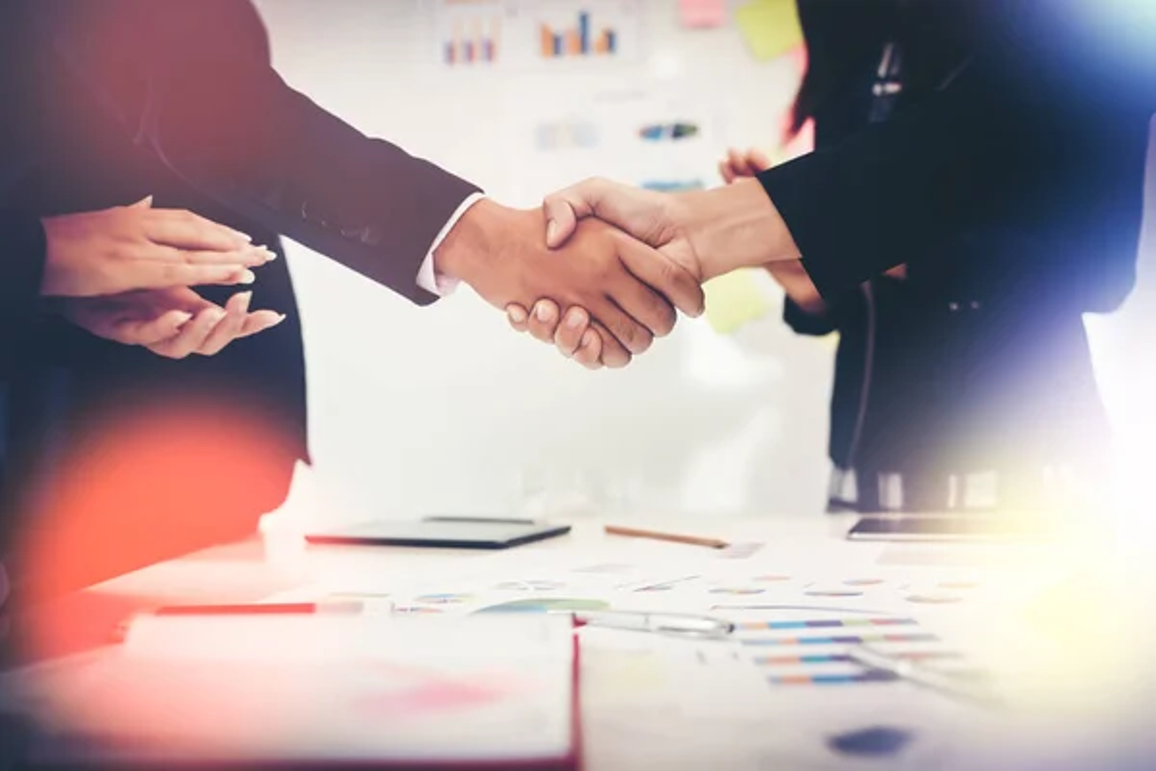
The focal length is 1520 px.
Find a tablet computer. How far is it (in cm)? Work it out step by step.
Location: (444, 532)
Opposite edges: (305, 536), (569, 531)
Size in the image = √((569 - 305)² + (536 - 531)²) = 264 px
Actual size ≈ 22.2 cm
Depth = focal length · actual size / size in the image = 1520 · 22.2 / 264 = 127.8 cm
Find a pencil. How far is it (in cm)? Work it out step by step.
Location: (663, 536)
Opposite edges: (604, 529), (729, 544)
Size in the image = √((729 - 604)² + (544 - 529)²) = 126 px
Actual size ≈ 10.6 cm
Depth = focal length · actual size / size in the image = 1520 · 10.6 / 126 = 127.9 cm
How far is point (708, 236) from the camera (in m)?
1.45
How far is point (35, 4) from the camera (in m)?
1.29
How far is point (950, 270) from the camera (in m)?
1.68
